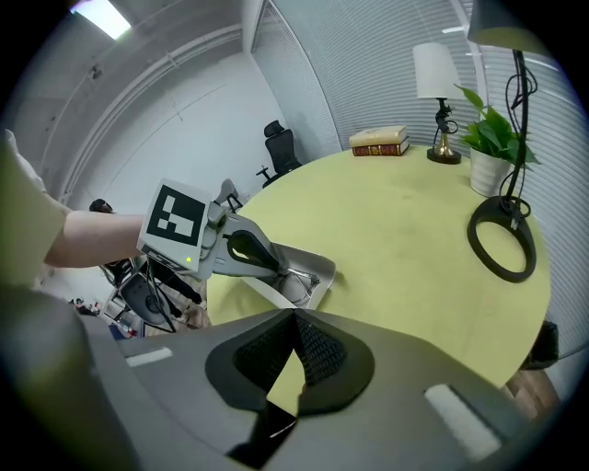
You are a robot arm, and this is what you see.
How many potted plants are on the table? Just one
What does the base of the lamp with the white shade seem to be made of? It seems to be made of shiny, brass-coloured metal.
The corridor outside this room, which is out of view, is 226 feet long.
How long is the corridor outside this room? The corridor outside this room is 226 feet long.
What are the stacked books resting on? The yellow-green tabletop
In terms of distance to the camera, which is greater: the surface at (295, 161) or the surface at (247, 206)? the surface at (295, 161)
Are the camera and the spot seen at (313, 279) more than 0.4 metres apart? no
